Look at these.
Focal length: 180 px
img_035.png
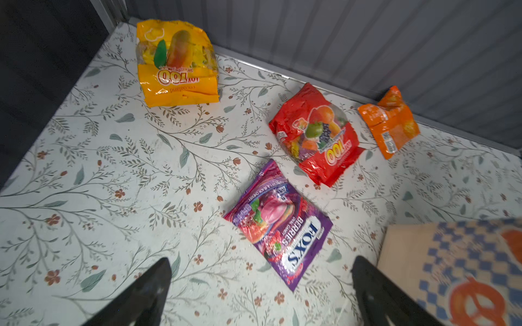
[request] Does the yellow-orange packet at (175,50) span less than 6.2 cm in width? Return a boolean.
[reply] false
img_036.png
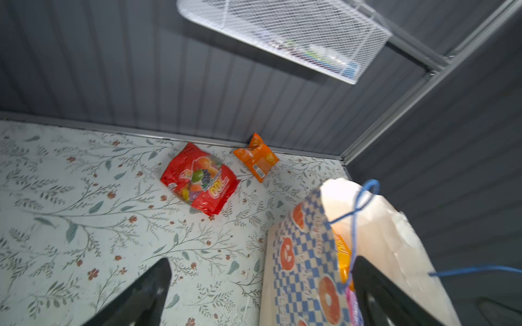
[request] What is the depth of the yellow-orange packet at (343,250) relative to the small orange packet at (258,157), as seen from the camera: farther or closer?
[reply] closer
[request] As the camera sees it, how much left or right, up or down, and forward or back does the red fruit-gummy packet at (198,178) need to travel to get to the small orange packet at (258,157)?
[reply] right: 14.9 cm, up: 5.2 cm, forward: 15.0 cm
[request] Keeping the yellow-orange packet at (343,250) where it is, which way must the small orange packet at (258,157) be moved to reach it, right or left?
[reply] right
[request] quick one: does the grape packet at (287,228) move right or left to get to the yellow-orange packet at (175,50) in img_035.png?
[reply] left
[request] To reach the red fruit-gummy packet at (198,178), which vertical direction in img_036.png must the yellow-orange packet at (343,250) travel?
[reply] up
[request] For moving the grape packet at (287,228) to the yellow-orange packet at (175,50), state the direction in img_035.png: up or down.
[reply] up
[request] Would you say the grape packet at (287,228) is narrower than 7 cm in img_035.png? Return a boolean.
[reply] false
